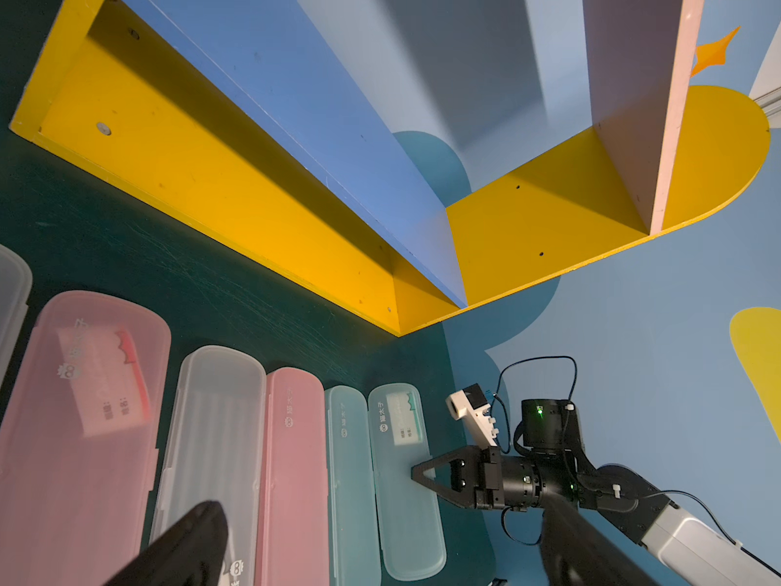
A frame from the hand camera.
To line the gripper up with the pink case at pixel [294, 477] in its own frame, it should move 8.6 cm left and 18.1 cm down.
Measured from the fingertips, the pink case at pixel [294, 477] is 25.3 cm away.
